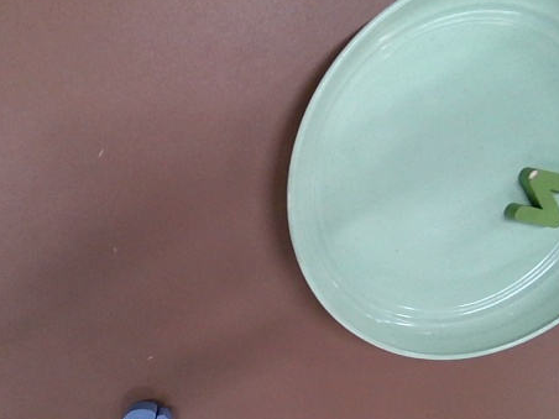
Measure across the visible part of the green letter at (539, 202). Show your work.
Actual size ~ 2.9 cm
Endpoints: (531, 224), (552, 172)
Apparent size = sqrt((552 - 531)**2 + (224 - 172)**2) = 56 px
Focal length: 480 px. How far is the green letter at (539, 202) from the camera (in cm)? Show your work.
Distance from the camera = focal length * actual size / apparent size = 480 * 2.9 / 56 = 24.9 cm
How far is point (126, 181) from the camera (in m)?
0.251
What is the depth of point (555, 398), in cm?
32.7
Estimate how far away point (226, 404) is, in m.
0.309
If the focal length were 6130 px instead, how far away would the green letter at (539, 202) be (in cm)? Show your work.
Distance from the camera = focal length * actual size / apparent size = 6130 * 2.9 / 56 = 317.4 cm
